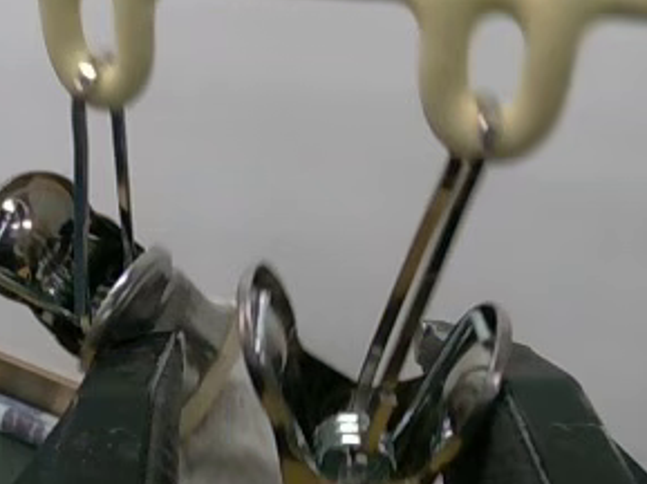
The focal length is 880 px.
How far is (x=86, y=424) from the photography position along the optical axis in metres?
0.075

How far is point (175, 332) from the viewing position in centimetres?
9.3

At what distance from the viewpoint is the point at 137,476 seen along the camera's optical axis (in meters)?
0.070

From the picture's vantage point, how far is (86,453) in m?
0.072

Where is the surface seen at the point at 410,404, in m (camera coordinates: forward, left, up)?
(0.087, -0.009, -0.016)

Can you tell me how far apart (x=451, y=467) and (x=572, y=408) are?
17 millimetres

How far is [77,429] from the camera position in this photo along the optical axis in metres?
0.075

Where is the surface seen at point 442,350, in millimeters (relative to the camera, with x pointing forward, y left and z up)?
(88, -12, -11)

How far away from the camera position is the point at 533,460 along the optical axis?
7.5 centimetres

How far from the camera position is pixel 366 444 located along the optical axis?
86 millimetres

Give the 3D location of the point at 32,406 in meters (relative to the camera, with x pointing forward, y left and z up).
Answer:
(1.032, 0.356, -0.202)

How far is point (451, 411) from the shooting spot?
0.279 ft

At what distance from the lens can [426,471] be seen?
86 millimetres
